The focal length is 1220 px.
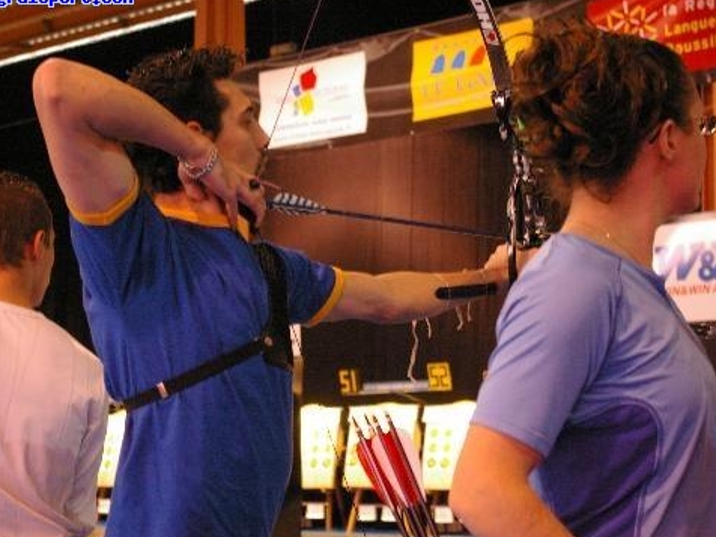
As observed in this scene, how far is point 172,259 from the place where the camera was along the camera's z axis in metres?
1.70

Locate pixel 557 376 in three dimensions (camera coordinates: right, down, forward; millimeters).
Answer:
(179, 97, 1101)

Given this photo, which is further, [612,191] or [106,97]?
[106,97]

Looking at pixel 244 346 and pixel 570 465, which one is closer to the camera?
pixel 570 465

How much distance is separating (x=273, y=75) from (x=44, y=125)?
5.41 meters

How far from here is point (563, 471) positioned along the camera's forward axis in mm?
1170

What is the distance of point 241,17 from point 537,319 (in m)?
4.78

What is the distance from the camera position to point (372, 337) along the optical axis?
1005 cm

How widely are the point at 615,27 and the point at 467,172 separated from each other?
421 cm

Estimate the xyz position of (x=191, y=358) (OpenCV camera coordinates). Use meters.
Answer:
(-0.23, 0.12, 1.66)

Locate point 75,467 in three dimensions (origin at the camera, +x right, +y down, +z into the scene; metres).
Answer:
(-0.49, 0.34, 2.11)

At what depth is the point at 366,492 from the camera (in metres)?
9.73

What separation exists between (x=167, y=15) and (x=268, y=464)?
663 cm

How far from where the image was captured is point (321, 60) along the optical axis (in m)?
6.90

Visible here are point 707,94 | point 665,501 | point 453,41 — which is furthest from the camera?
point 707,94

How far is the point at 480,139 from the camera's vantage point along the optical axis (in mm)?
9795

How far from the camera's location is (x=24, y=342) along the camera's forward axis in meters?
2.07

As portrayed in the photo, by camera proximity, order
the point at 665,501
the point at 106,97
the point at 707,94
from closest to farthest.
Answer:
the point at 665,501, the point at 106,97, the point at 707,94

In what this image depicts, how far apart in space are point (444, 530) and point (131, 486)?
24.8 ft

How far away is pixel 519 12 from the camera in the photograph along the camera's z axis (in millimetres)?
5866

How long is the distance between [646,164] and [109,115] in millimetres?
720

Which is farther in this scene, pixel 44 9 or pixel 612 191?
pixel 44 9

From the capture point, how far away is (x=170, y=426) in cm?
165
